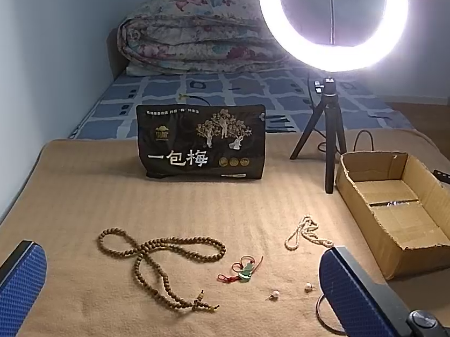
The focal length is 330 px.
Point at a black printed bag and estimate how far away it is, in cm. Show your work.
Location: (182, 139)
Endpoints: (137, 141), (264, 141)
Size in pixels = 264 - 137 = 127 px
True size ~ 23.6 cm
Distance = focal length * true size / size in pixels = 330 * 23.6 / 127 = 61.3 cm
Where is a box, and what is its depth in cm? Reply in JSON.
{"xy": [415, 229], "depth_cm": 43.8}
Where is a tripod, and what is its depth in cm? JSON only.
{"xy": [334, 134], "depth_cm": 56.4}
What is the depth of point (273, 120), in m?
0.896
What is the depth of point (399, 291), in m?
0.349
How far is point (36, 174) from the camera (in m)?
0.669
